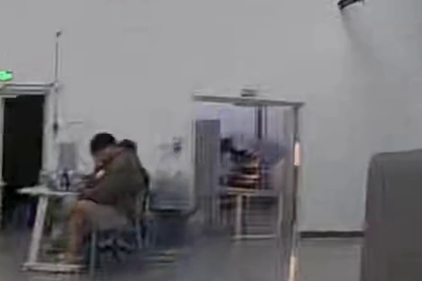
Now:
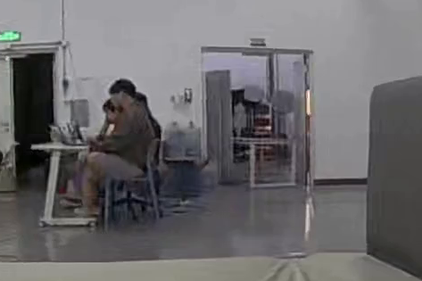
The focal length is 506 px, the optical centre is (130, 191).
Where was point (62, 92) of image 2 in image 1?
[51, 135]
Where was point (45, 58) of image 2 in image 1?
[37, 100]
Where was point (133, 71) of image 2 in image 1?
[120, 119]
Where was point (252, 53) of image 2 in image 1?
[243, 103]
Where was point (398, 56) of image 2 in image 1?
[387, 111]
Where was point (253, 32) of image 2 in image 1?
[245, 82]
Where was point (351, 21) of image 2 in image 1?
[343, 75]
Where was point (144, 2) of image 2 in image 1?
[138, 48]
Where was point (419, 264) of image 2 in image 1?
out of view
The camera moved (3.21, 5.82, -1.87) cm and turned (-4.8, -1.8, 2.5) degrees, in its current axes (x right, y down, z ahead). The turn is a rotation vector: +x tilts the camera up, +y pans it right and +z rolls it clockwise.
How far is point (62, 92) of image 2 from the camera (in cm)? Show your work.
In image 1: (51, 135)
Lens distortion: small
With the camera's turn undone = (51, 135) rotated by (4.8, 1.8, -2.5) degrees = (63, 95)
Shift in y = 95 - 92 = 3 px, too small to triangulate
Estimated depth: about 704.4 cm
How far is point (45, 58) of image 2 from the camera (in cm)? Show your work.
In image 1: (37, 100)
Lens distortion: small
With the camera's turn undone = (37, 100) rotated by (4.8, 1.8, -2.5) degrees = (47, 60)
Shift in x = 47 - 45 = 2 px, too small to triangulate
Estimated depth: about 710.9 cm
